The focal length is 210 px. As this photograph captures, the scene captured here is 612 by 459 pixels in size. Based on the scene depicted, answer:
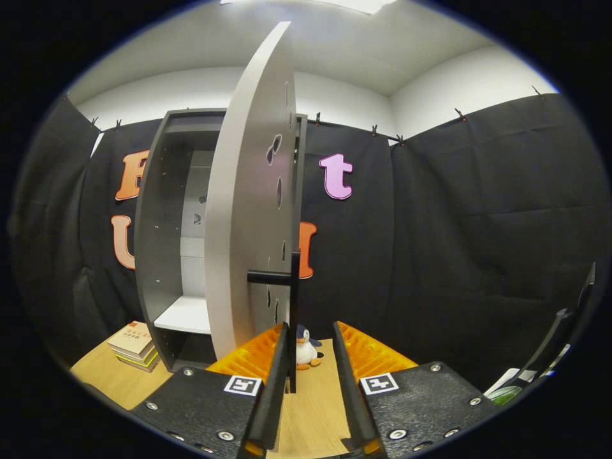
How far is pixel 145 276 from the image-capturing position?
0.36 meters

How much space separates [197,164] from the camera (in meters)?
0.67

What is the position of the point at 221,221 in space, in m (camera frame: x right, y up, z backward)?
(-0.049, 0.006, -0.115)

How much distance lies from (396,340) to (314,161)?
1240 millimetres

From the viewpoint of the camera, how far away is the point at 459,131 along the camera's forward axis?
0.69m

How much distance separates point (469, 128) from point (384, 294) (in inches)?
43.83

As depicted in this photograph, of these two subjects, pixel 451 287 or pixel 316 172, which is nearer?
pixel 451 287

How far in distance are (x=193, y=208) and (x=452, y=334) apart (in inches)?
47.93

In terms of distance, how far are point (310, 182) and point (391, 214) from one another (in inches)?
19.63

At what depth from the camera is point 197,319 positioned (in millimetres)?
448

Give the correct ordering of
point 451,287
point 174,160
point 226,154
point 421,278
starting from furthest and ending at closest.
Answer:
1. point 421,278
2. point 451,287
3. point 174,160
4. point 226,154

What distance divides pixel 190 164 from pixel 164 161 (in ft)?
0.84

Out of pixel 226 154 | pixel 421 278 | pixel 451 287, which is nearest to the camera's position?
pixel 226 154

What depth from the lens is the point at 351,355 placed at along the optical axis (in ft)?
0.30

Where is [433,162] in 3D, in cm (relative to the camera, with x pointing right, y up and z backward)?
(65.6, 40.8, -88.5)

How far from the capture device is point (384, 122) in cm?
165.2

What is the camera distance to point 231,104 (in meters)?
0.12

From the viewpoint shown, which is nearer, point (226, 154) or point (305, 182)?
point (226, 154)

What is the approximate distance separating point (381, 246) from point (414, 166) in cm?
56.2

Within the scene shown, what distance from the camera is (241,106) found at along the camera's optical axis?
11.9 cm

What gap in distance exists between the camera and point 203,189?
68.1 cm

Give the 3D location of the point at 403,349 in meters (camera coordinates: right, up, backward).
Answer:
(0.541, -0.765, -0.889)

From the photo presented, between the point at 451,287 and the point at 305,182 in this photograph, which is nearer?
the point at 451,287
